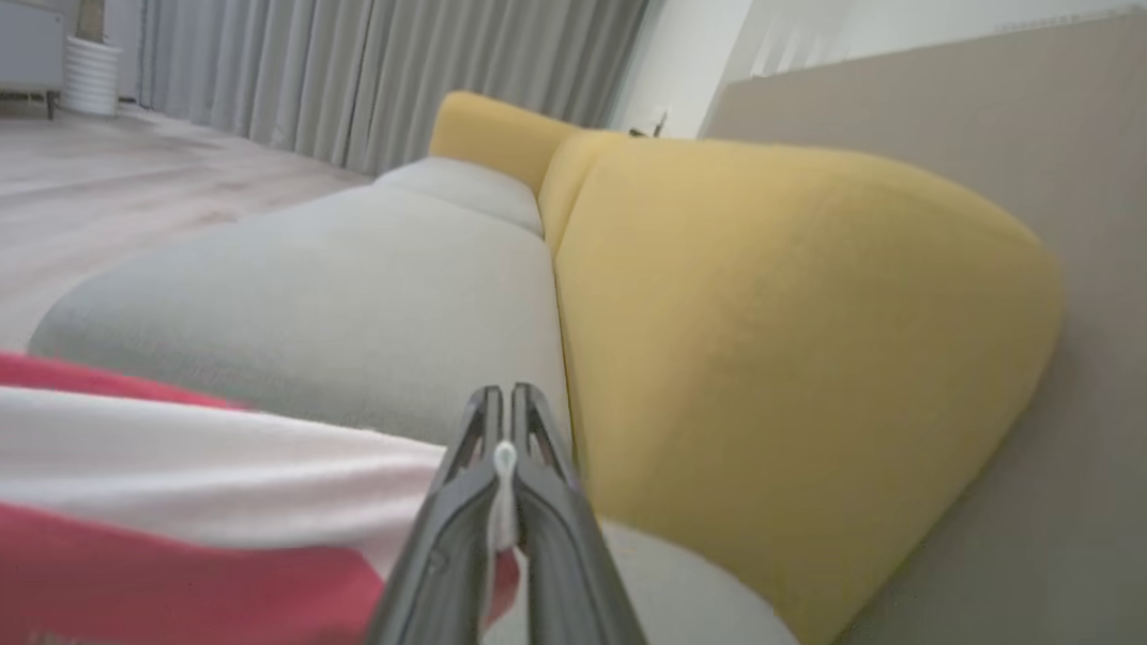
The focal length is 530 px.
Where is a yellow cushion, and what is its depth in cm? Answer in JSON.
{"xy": [811, 298], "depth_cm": 41.2}
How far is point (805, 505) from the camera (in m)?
0.471
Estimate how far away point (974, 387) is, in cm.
42.1
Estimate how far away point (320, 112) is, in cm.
328.6
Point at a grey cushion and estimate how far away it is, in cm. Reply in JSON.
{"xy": [358, 304], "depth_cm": 61.8}
